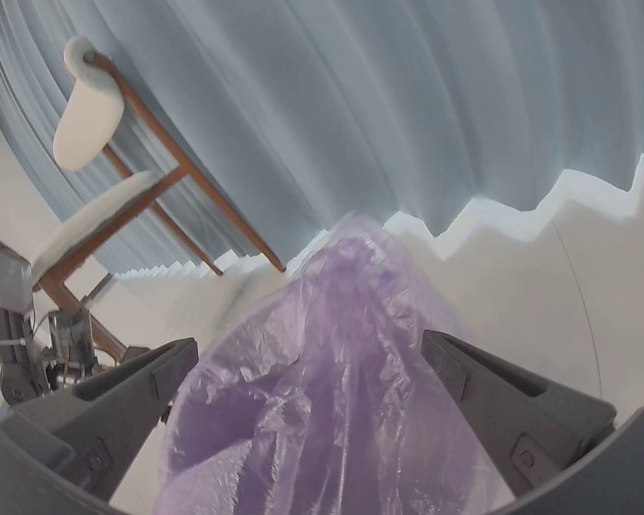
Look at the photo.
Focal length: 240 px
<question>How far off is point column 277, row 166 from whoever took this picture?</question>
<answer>roughly 55.4 centimeters</answer>
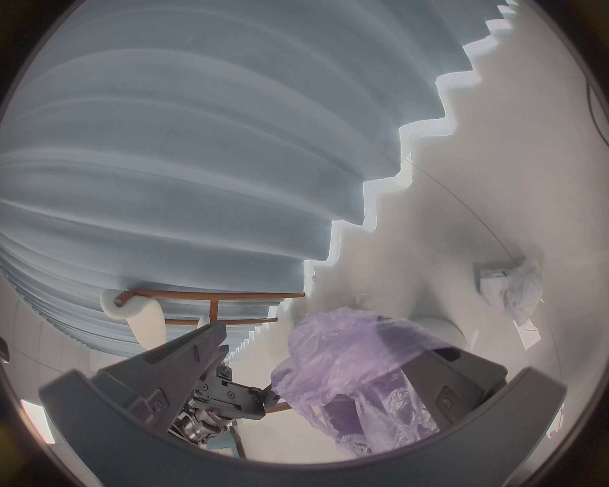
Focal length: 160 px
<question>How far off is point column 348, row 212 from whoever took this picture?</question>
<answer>roughly 43.5 centimeters</answer>
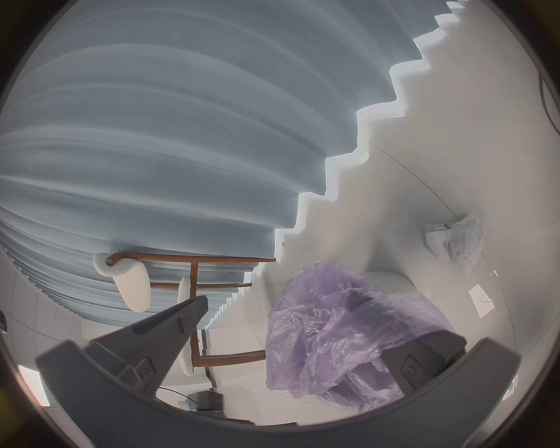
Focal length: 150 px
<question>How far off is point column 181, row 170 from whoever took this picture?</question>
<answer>roughly 39.0 centimeters</answer>
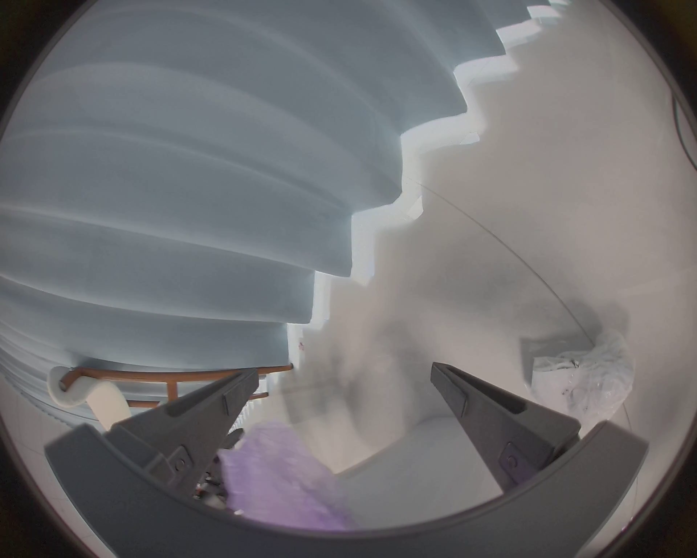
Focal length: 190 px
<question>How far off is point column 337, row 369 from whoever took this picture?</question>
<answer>roughly 42.0 centimeters</answer>
